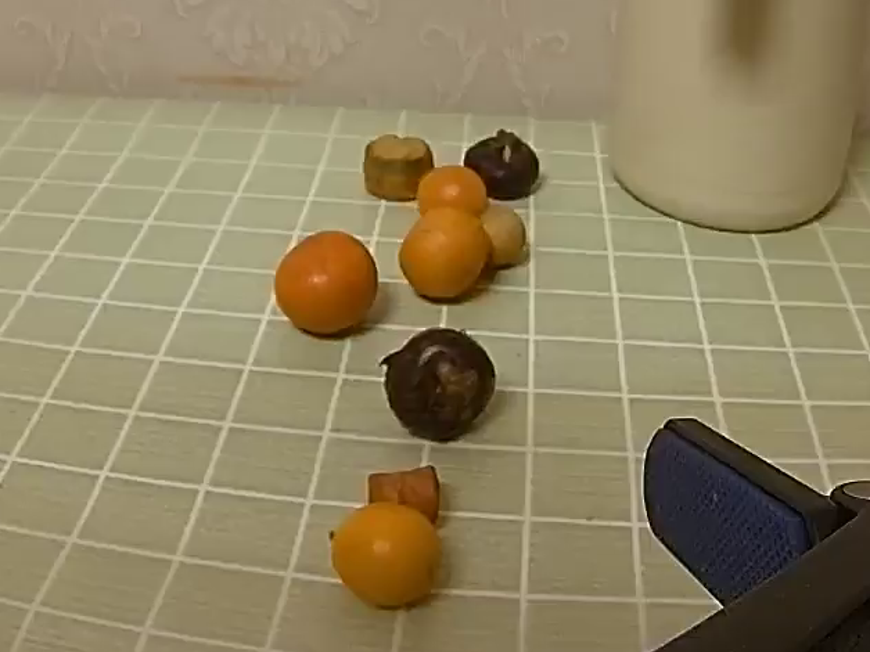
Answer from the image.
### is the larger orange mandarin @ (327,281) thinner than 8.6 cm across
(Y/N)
Y.

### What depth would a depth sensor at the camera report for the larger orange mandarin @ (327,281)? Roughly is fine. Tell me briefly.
Somewhere near 41 cm.

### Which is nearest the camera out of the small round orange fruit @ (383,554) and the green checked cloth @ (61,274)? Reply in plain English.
The small round orange fruit, by the look of it.

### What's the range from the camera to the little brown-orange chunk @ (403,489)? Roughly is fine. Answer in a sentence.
I'd say 33 cm.

